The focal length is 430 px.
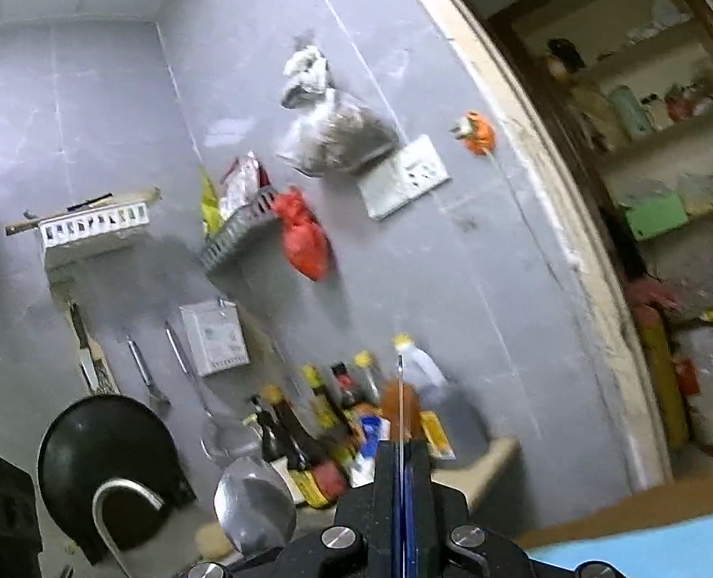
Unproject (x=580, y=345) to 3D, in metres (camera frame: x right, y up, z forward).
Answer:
(0.352, -0.083, 0.600)

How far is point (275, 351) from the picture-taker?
105.5cm

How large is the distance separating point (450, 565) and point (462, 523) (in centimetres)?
1.3

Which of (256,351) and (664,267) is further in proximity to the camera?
(664,267)

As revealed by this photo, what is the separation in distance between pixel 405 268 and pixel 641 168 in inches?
57.14

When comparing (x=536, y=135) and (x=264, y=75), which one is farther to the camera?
(x=264, y=75)

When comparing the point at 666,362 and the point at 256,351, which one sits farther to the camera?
the point at 666,362

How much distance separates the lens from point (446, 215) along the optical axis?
702 mm

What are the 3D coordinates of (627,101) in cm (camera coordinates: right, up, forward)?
(112.4, 85.3, 142.8)

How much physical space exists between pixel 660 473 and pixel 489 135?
0.64 meters

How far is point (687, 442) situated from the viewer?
117.6 cm

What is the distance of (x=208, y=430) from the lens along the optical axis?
87.5 centimetres

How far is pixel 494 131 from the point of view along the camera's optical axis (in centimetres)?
61.5

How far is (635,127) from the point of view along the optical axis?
4.677 feet

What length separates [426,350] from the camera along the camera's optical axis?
0.79m

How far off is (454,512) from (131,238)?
0.97 metres

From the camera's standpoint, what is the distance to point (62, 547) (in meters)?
0.56
